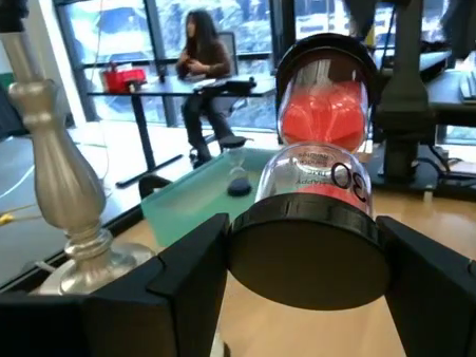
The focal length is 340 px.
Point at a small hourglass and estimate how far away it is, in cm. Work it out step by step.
Location: (239, 189)
Edges: (232, 137), (239, 196)
Size in the image = √((239 − 232)² + (196 − 137)²) = 59 px
Real size ≈ 10.6 cm
Distance from the camera = focal length × real size / size in the image = 340 × 10.6 / 59 = 61.1 cm
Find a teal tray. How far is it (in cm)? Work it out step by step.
Location: (194, 188)
Edges: (199, 168), (224, 212)
Size in the image = √((224 − 199)² + (212 − 168)²) = 51 px
Real size ≈ 9.1 cm
Distance from the camera = focal length × real size / size in the image = 340 × 9.1 / 51 = 60.7 cm
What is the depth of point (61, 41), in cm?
437.2
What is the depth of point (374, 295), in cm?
9.4
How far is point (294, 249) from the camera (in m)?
0.087
